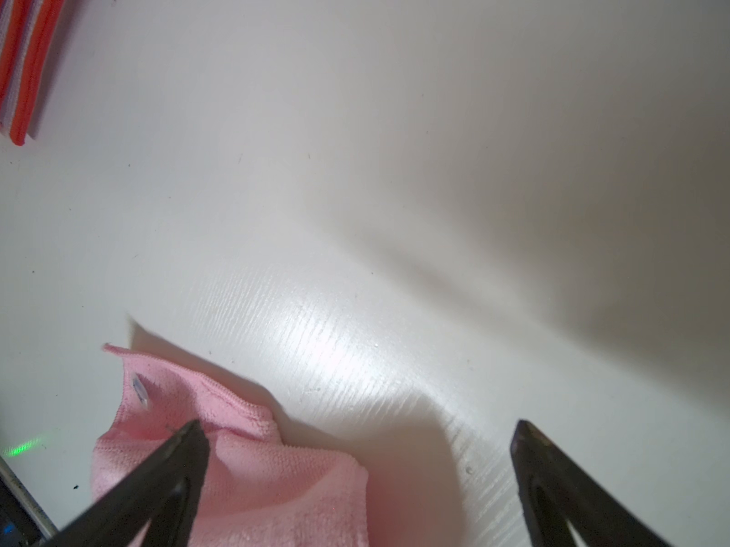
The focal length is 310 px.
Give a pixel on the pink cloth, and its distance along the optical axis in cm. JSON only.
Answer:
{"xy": [273, 484], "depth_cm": 15.8}

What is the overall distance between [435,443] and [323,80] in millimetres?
167

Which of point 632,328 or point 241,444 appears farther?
point 241,444

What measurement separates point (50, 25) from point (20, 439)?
343 mm

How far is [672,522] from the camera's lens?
4.97 inches

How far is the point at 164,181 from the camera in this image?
0.174 m

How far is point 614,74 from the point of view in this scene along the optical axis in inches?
4.41

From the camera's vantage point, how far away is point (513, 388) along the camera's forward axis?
136 mm

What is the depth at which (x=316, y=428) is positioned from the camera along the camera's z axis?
0.168m

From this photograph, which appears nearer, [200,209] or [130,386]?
[200,209]

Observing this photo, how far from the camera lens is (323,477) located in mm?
146

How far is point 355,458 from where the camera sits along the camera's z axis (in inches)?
6.43

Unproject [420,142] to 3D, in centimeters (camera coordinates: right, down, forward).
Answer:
(2.4, -5.2, 13.2)

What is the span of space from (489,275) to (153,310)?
7.91 inches

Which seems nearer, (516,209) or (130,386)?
(516,209)

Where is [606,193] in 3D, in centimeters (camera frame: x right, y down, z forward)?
(8.9, -2.8, 11.7)

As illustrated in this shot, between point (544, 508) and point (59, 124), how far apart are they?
317 mm

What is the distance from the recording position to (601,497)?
66 mm
